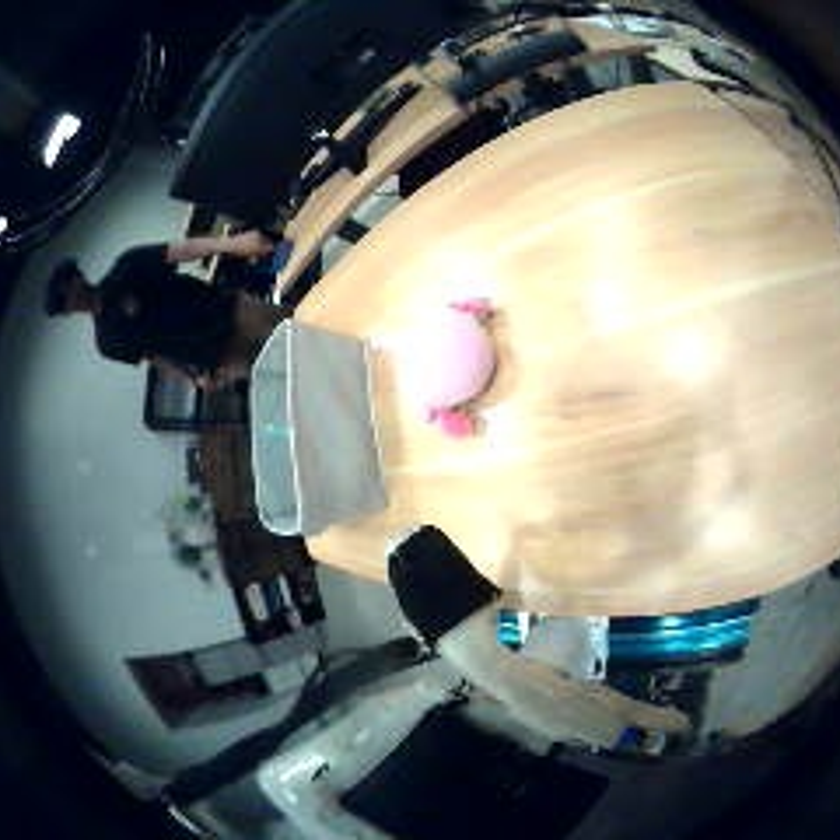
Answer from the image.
- the pink soft toy width (cm): 9.9
- the pink soft toy maximum length (cm): 14.4
- camera-to-pink soft toy distance (cm): 27.6
